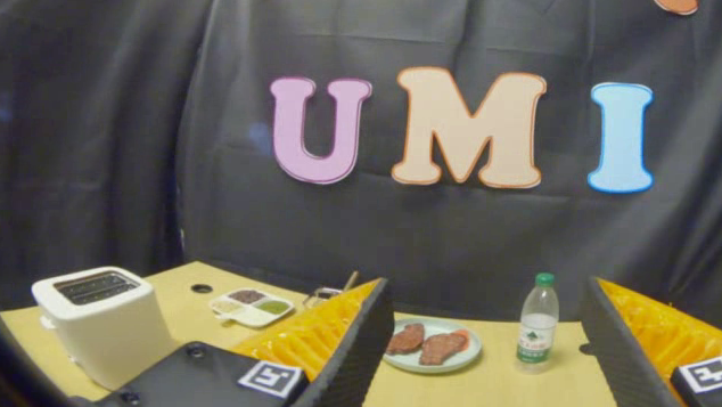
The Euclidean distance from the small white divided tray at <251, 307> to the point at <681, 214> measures 1.000 m.
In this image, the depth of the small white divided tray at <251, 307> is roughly 0.796 m.
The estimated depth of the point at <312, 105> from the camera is 0.949 m.
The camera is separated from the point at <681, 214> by 0.611 m.
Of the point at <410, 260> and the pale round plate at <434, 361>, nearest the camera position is the pale round plate at <434, 361>.
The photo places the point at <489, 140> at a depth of 0.791 m.
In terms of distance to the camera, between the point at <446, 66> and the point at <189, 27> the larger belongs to the point at <189, 27>.
